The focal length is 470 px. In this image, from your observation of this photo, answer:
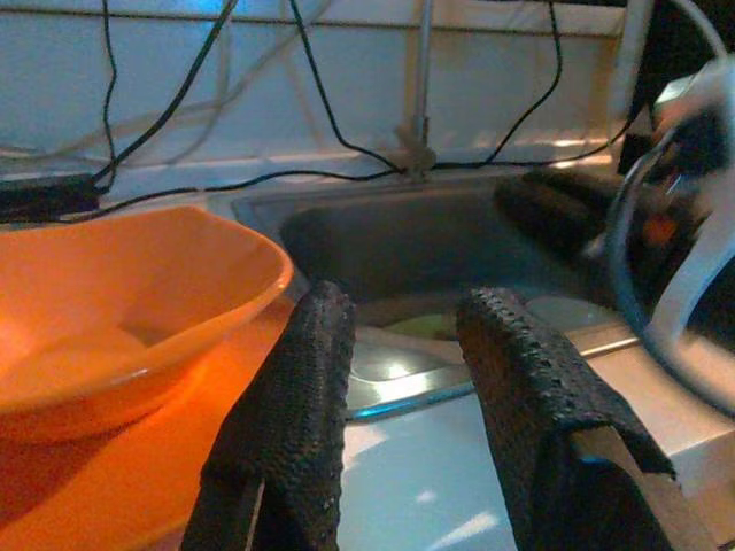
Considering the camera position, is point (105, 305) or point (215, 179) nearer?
point (105, 305)

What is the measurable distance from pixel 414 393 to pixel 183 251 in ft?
0.534

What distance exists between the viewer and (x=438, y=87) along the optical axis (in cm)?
66.7

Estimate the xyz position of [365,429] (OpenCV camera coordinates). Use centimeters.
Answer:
(-0.4, 7.2, 21.2)

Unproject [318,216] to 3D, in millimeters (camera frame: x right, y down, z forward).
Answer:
(-66, -72, 558)

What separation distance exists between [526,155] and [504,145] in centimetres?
4.8

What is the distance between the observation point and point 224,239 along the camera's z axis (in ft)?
0.895

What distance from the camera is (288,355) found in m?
0.074

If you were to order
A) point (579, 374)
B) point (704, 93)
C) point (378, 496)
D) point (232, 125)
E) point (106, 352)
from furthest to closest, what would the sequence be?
point (232, 125), point (106, 352), point (378, 496), point (704, 93), point (579, 374)

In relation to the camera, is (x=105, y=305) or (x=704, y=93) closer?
(x=704, y=93)

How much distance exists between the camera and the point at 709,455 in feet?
0.724

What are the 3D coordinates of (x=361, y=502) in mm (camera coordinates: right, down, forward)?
(-5, 90, 182)

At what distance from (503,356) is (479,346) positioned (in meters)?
0.013

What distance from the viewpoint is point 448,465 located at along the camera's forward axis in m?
0.198

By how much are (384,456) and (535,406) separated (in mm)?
150

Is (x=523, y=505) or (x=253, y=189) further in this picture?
(x=253, y=189)

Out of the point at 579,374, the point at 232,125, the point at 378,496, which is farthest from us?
the point at 232,125

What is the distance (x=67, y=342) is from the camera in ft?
0.825

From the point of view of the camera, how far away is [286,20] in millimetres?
539

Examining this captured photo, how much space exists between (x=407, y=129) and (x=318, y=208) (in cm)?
19.3

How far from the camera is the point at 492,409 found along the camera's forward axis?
81 millimetres

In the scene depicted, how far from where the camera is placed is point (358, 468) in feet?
0.638
